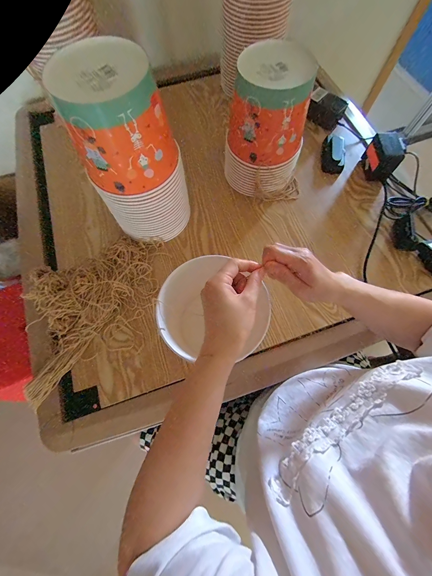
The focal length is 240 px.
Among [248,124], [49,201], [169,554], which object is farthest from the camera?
[49,201]

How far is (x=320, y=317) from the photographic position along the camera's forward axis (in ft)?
1.540

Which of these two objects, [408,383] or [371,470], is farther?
[408,383]

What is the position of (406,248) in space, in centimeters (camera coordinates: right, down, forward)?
(40.8, -8.4, 50.8)

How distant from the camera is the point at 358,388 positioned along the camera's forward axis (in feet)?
0.999

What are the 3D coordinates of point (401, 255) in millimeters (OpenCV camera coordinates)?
(399, -71, 510)

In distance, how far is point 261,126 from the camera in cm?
42.0

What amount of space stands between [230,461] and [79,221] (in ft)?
2.057

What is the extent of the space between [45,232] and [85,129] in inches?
13.24

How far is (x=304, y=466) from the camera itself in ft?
0.810

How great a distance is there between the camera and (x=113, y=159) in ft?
1.094

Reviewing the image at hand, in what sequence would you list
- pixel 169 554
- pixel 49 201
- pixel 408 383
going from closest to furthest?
pixel 169 554, pixel 408 383, pixel 49 201

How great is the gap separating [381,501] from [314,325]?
301 mm

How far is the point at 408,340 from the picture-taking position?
0.361 m

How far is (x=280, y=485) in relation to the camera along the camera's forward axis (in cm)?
26.3

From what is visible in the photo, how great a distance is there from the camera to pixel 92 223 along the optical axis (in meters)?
0.546

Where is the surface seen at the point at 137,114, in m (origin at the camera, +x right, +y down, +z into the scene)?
(-0.098, -0.217, 0.298)

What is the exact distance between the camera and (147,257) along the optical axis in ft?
1.655

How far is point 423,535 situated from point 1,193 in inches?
52.07

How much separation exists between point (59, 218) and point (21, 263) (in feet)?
1.139

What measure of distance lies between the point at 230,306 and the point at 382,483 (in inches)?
7.84

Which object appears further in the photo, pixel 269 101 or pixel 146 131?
pixel 269 101

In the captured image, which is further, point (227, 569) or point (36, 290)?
point (36, 290)
